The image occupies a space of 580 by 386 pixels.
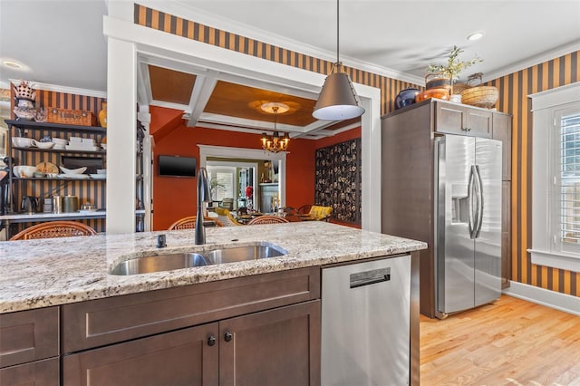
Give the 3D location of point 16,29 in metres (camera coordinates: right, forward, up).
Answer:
(-2.57, 2.54, 1.54)

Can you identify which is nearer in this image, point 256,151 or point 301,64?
point 301,64

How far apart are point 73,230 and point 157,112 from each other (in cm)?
289

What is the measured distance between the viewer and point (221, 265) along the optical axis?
1122 millimetres

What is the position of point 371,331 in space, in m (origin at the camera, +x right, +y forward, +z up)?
(0.43, 1.43, -0.73)

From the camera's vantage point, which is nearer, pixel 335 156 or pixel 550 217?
pixel 550 217

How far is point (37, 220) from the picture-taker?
3607 mm

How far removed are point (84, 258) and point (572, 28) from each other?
4.21 meters

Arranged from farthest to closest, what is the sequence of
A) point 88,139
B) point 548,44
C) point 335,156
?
1. point 335,156
2. point 88,139
3. point 548,44

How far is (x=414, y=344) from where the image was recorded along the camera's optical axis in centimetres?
157

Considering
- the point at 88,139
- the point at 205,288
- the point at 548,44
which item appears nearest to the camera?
the point at 205,288

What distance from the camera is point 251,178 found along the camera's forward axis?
35.7ft

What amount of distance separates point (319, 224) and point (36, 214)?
383cm

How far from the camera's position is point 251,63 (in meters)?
2.55

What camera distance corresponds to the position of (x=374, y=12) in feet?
7.47

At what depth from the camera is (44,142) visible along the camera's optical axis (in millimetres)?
3678

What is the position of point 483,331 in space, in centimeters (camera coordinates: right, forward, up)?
(177, 247, -126)

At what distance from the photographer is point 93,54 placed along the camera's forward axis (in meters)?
3.03

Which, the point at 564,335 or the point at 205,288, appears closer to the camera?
the point at 205,288

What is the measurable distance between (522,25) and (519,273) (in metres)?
2.70

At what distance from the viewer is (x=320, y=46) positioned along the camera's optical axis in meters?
2.82

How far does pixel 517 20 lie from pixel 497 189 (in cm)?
162

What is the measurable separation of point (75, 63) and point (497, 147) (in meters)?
4.94
